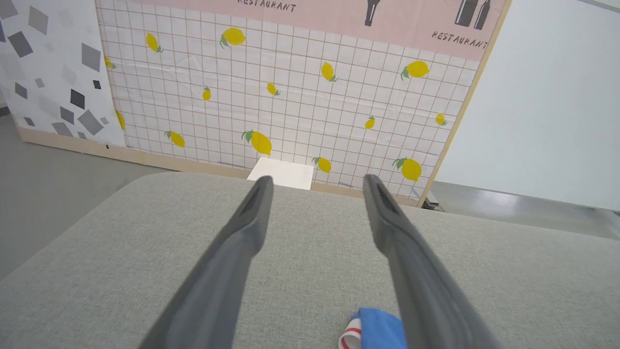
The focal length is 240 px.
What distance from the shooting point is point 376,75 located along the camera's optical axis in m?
0.77

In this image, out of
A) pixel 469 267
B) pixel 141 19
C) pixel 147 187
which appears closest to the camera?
pixel 469 267

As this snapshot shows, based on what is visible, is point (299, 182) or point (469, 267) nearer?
point (469, 267)

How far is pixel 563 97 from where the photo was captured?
90.8cm

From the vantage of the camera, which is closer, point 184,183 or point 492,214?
point 184,183

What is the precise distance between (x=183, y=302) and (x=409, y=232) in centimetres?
6.5

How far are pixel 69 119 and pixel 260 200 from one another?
1316 millimetres

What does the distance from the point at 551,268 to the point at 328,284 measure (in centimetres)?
34.6

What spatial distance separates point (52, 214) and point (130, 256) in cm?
80.8

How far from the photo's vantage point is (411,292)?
60 millimetres

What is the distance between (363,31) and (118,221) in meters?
0.76

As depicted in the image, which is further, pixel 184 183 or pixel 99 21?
pixel 99 21

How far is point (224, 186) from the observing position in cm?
41.3

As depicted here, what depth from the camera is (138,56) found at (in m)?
0.80

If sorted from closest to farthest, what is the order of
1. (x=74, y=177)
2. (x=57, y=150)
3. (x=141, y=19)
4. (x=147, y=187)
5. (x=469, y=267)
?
1. (x=469, y=267)
2. (x=147, y=187)
3. (x=141, y=19)
4. (x=74, y=177)
5. (x=57, y=150)

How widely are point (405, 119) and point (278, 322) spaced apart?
776 millimetres

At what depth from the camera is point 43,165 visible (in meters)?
0.94

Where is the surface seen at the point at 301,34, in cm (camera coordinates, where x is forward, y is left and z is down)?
(72.8, 2.3, -40.7)

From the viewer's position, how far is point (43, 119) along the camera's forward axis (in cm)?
95.8

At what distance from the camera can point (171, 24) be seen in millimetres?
740

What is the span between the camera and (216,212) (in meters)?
0.35

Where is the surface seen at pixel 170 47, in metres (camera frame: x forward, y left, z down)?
(0.775, 0.461, -0.392)

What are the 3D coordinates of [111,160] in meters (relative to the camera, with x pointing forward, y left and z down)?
(1.038, 0.887, -0.023)
